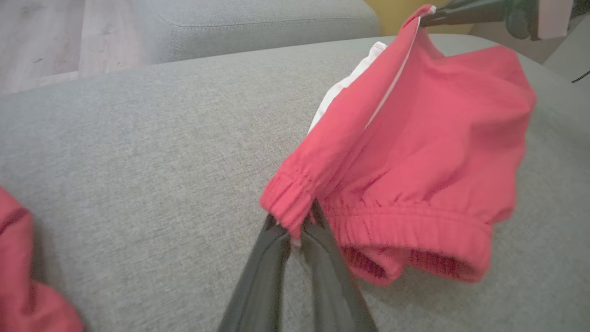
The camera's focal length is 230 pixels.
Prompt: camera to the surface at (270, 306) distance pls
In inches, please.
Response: 2.3

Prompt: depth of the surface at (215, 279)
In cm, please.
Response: 10.8

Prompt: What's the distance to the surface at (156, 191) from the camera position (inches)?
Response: 5.2

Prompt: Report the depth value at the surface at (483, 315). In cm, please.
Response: 11.5

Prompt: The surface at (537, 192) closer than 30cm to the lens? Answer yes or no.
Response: Yes.

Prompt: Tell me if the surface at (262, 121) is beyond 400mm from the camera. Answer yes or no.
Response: No.

